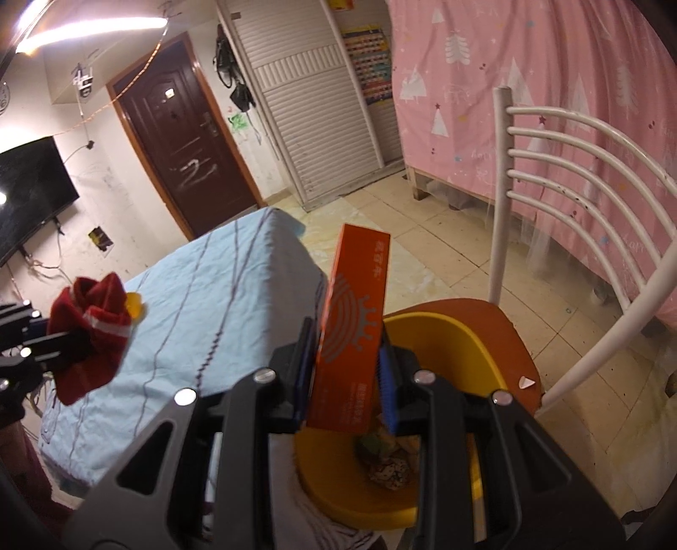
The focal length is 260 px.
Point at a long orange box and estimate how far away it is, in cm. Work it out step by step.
Pixel: (351, 325)
Opposite edges: (320, 324), (381, 333)
Span in the image = √((381 − 320)² + (333 − 324)²) = 62 px
Real span ≈ 2.4 cm
Distance from the camera = focal length × real span ÷ span in the image = 260 × 2.4 ÷ 62 = 10.1 cm
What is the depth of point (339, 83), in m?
1.604
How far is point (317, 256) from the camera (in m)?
1.587
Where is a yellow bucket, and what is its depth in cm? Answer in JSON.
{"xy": [334, 480], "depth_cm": 23.8}
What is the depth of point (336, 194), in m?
2.079
